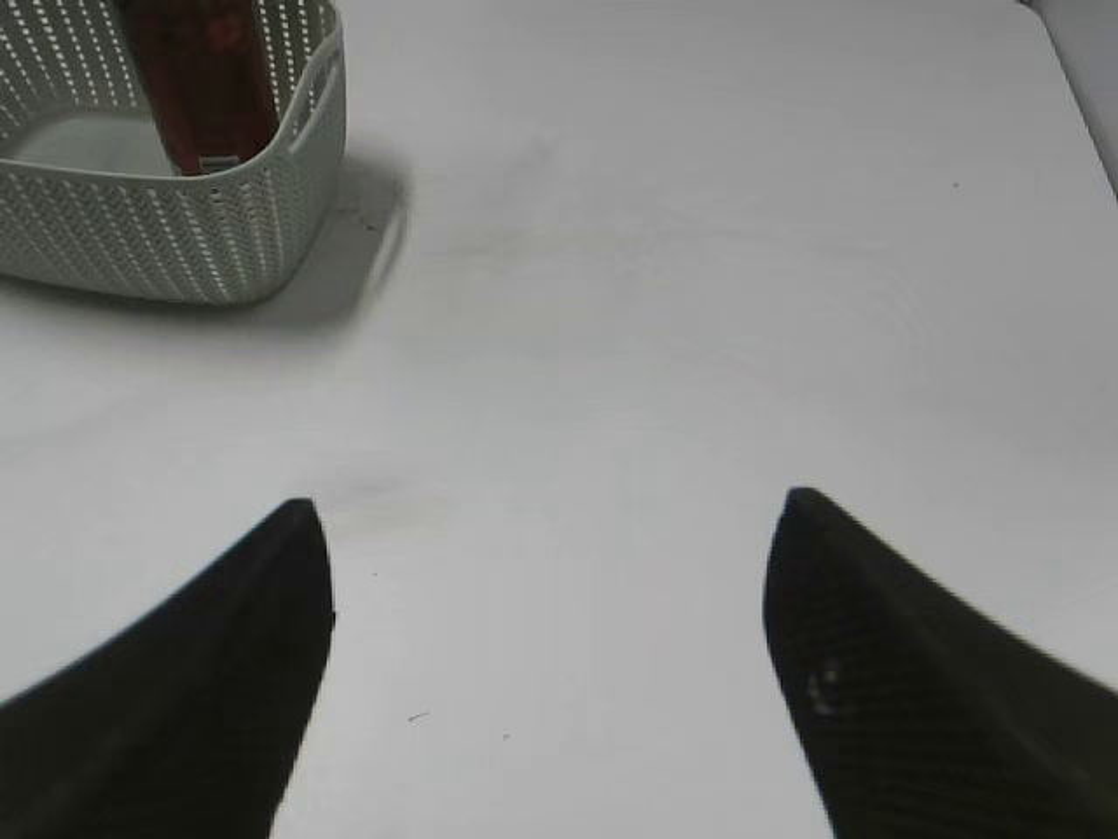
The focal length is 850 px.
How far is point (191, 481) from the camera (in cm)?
35.6
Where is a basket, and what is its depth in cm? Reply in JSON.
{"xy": [194, 226], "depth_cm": 34.7}
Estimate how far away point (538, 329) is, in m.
0.41
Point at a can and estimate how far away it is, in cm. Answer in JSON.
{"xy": [205, 79], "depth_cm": 35.7}
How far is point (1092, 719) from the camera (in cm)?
6.9
